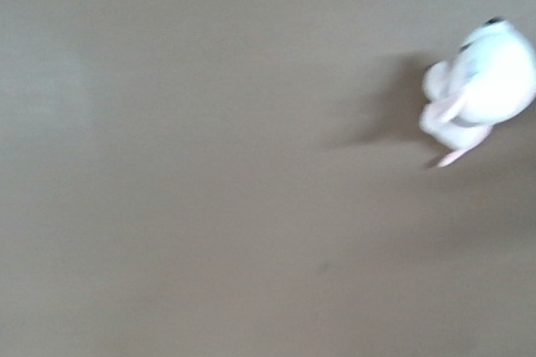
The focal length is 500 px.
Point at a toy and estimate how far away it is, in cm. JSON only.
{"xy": [494, 77], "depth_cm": 54.1}
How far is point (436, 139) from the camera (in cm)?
70.8
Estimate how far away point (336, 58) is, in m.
0.665
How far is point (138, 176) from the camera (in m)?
0.663
